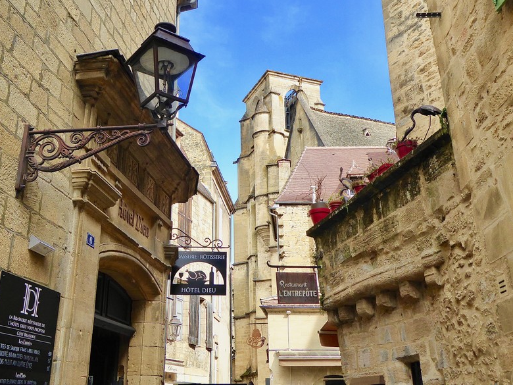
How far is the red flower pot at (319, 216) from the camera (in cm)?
622.7
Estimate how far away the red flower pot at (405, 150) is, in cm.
485.9
